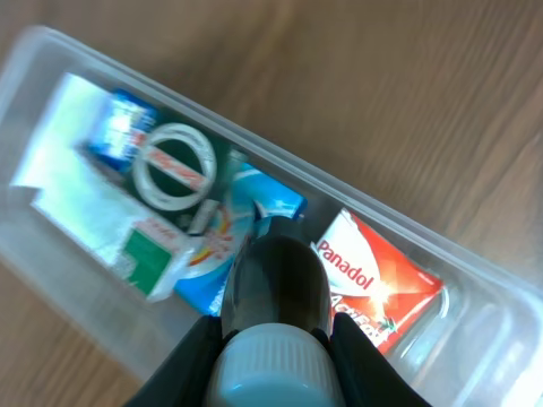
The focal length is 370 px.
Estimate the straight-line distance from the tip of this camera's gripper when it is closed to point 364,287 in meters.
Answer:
0.13

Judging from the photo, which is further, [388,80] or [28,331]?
[28,331]

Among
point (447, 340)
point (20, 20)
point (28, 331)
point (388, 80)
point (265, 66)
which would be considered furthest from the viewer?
point (20, 20)

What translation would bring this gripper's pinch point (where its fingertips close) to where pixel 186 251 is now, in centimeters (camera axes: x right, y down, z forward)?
(-5.3, -0.3, 14.3)

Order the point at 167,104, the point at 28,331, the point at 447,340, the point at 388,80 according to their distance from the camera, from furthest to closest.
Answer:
the point at 28,331
the point at 167,104
the point at 388,80
the point at 447,340

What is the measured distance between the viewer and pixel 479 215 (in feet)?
0.76

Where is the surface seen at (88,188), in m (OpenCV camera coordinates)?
(-0.126, -0.011, 0.251)

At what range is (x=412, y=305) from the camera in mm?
209

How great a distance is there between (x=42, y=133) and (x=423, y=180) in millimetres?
270

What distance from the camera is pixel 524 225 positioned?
0.735 feet

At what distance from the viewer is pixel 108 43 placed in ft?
1.09

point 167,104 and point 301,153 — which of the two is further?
point 167,104

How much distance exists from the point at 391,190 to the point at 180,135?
0.14m

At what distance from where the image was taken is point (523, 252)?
0.731 ft

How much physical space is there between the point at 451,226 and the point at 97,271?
0.919 ft

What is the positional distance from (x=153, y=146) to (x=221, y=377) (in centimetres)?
19.7

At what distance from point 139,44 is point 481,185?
294mm

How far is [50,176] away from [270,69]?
0.18 meters

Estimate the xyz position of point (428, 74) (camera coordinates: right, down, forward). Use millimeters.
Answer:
(105, -87, 248)

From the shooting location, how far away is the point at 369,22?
263 millimetres

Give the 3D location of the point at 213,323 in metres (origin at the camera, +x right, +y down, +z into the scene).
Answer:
(-0.014, 0.028, 0.085)

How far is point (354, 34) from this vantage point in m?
0.27

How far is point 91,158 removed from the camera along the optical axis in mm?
262

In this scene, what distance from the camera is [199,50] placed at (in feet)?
0.99

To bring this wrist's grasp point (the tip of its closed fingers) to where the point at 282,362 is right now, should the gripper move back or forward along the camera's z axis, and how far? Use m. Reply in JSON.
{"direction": "back", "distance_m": 0.027}

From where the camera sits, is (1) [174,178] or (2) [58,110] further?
(2) [58,110]

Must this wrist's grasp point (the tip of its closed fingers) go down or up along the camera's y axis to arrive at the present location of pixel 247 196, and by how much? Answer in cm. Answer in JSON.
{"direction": "up", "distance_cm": 3.9}
